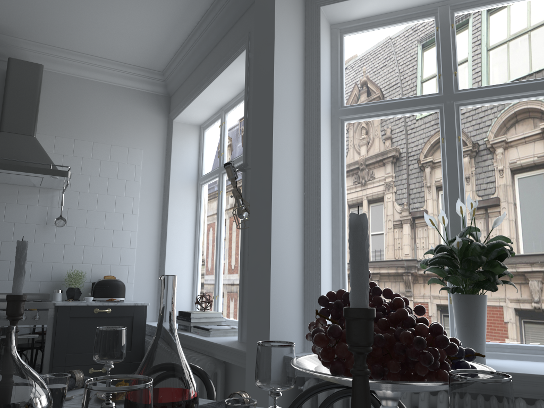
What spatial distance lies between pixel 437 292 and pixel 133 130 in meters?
3.40

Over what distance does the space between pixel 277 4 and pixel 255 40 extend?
229mm

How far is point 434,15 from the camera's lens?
2.84m

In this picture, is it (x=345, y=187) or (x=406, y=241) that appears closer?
(x=406, y=241)

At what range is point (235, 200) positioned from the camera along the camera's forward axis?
2652 mm

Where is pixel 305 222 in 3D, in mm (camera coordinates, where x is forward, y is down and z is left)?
(2659, 106, -187)

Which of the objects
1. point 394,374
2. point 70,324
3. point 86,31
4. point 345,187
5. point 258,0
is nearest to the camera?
point 394,374

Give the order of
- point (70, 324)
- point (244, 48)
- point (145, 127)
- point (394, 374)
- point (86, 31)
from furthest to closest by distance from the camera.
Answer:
point (145, 127) → point (86, 31) → point (70, 324) → point (244, 48) → point (394, 374)

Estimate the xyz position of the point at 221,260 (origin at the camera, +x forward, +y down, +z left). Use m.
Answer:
(4.26, 0.51, 0.45)

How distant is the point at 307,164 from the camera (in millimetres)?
2717

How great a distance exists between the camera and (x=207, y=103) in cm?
442

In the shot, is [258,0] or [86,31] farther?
[86,31]

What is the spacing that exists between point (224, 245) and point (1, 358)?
335 cm

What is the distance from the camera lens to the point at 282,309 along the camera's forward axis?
2.37m

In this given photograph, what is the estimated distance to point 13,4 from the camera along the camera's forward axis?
3727 millimetres

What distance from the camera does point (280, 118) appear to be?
2508 millimetres

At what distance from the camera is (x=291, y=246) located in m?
2.51

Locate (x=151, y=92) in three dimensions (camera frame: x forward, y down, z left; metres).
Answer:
(4.91, -1.16, 1.25)

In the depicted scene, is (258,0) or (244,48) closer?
(258,0)

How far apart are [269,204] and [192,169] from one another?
2.69 m

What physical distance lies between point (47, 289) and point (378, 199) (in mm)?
3060

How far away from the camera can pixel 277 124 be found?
2478mm

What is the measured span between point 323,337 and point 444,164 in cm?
215
